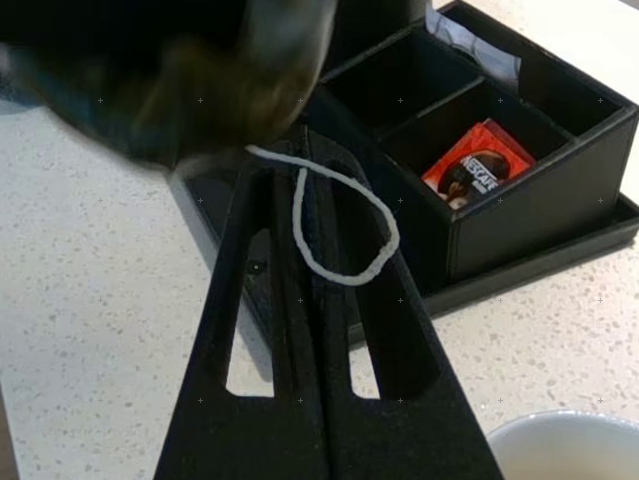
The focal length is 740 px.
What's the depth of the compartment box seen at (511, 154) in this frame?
44.0 centimeters
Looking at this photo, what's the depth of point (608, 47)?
62.3 centimeters
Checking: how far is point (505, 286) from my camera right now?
44.1 centimeters
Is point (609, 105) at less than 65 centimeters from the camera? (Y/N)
Y
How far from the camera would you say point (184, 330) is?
43.0 centimeters
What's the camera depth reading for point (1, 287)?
46.1 centimeters
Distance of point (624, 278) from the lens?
44.5 centimeters
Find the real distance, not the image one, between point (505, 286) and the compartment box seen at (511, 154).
7.6 centimeters
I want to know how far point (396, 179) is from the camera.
42.4 centimeters
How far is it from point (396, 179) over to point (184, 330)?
15.0 centimeters
